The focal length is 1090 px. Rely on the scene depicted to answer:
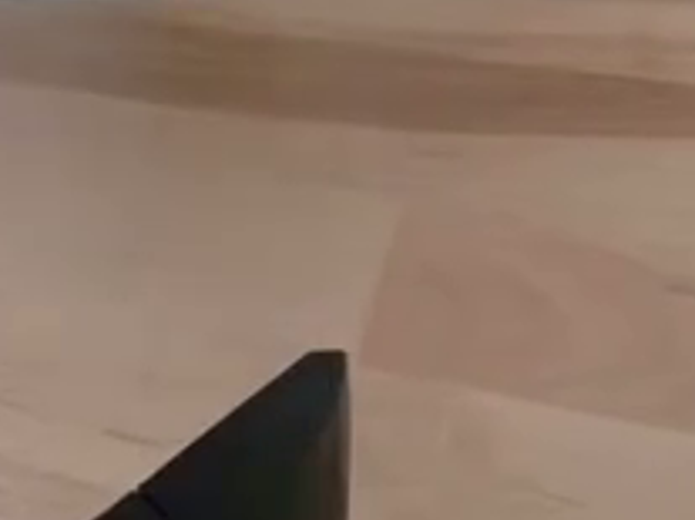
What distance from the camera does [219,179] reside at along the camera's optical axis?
0.32m

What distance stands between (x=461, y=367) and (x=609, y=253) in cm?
4.8

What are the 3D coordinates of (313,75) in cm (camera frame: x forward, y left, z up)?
(32.2, 0.9, 5.4)

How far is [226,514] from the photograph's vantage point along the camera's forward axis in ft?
0.24

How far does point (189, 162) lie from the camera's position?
0.32 meters

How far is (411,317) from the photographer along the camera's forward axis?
28.5cm

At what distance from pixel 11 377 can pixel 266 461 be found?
0.816ft

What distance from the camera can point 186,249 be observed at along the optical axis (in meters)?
0.31

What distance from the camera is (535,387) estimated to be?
10.59 inches

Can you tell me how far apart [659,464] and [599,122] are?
0.09 metres

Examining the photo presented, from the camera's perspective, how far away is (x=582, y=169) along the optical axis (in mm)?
286

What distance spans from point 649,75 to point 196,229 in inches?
5.25

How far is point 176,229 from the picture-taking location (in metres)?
0.32

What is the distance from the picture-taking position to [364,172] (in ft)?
1.00

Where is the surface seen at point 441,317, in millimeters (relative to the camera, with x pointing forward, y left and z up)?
(283, -25, -15)

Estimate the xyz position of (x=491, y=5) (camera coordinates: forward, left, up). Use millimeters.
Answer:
(313, -42, 74)
